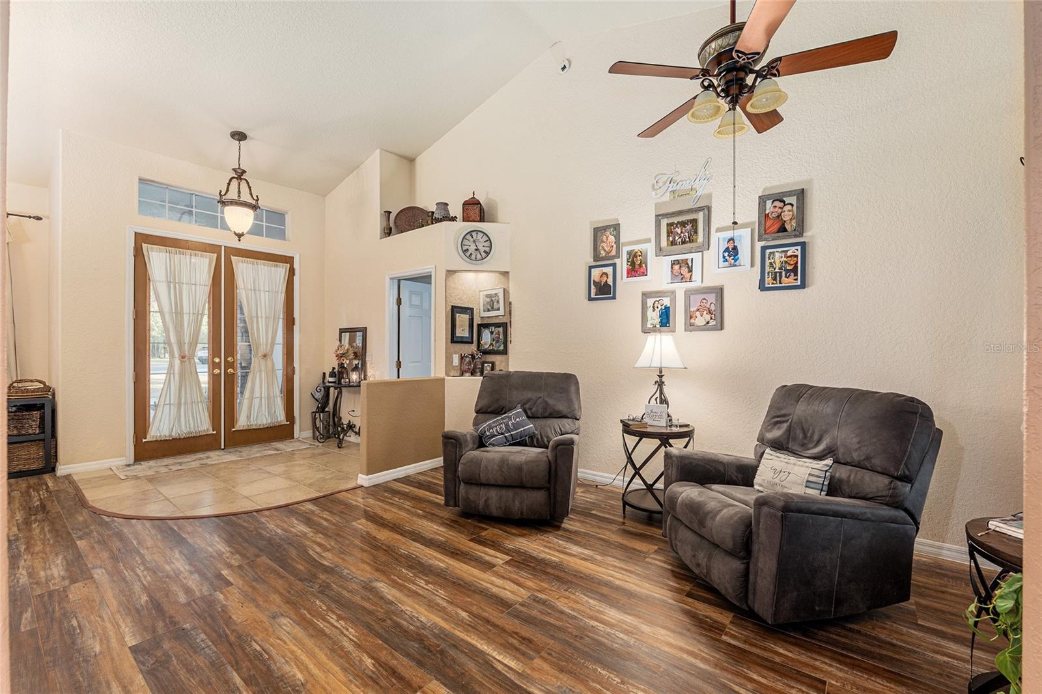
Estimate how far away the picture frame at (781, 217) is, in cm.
280.0
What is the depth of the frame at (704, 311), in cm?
313.3
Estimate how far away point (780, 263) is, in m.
2.805
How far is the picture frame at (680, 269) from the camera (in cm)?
319.5
